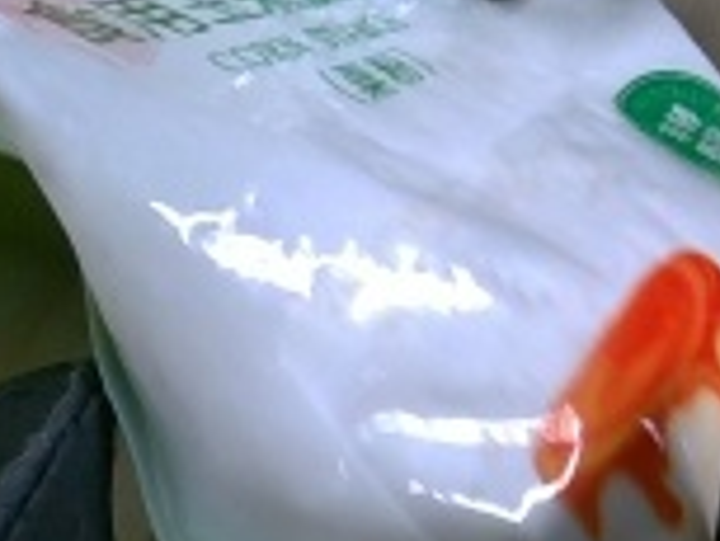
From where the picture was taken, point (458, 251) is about 9 cm away.
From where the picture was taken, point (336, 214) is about 9 cm away.
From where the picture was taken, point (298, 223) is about 9 cm away.
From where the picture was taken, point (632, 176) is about 11 cm away.
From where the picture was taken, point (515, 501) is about 8 cm away.
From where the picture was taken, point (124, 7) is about 10 cm away.
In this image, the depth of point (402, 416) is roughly 8 cm.
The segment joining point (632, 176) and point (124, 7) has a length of 5 cm.
